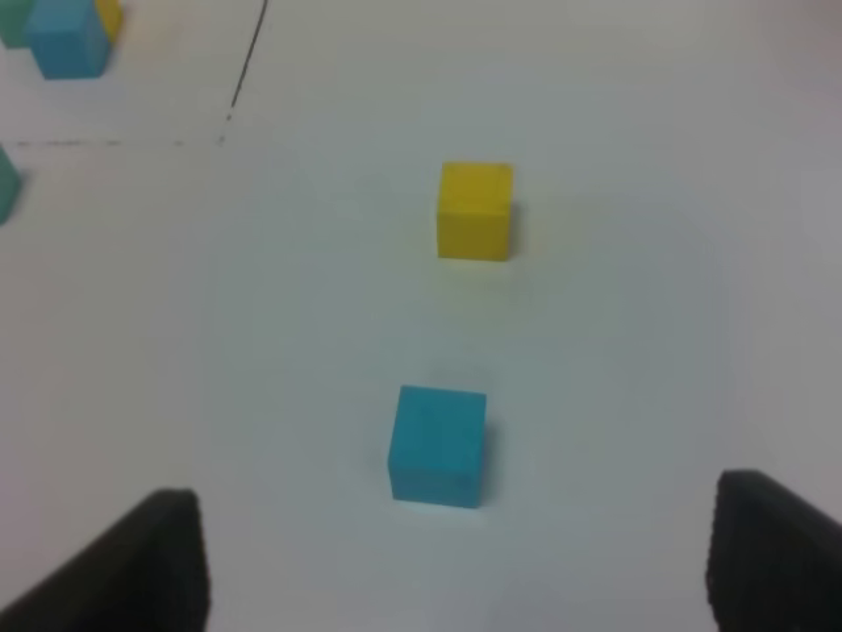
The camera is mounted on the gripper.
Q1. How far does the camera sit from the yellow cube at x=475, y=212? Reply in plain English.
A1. That's 42.8 cm.

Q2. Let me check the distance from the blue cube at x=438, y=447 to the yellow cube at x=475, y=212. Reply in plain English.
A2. Roughly 14.5 cm in a straight line.

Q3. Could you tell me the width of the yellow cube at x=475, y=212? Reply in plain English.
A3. Just about 3.9 cm.

